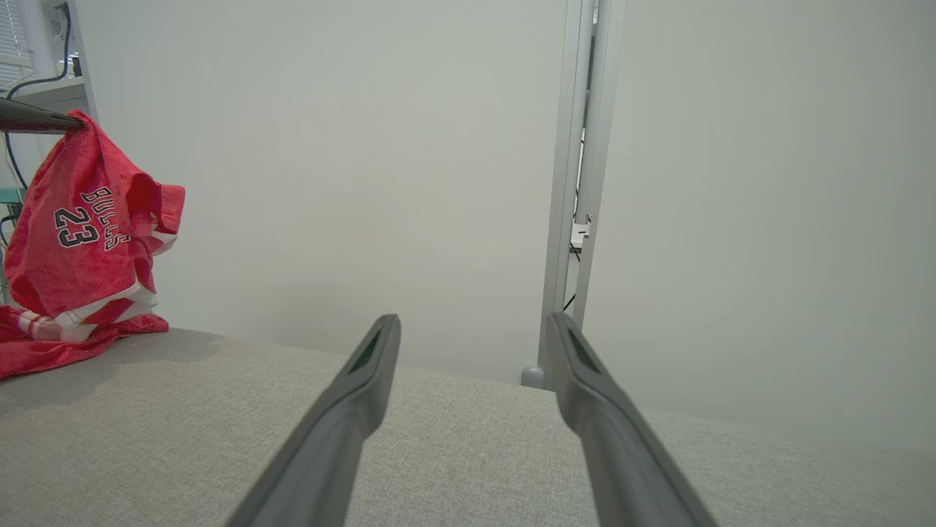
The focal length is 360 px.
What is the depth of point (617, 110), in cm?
48.6
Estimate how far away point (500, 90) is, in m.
0.52
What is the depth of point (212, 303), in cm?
78.6
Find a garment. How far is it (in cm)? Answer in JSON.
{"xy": [80, 226], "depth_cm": 33.3}
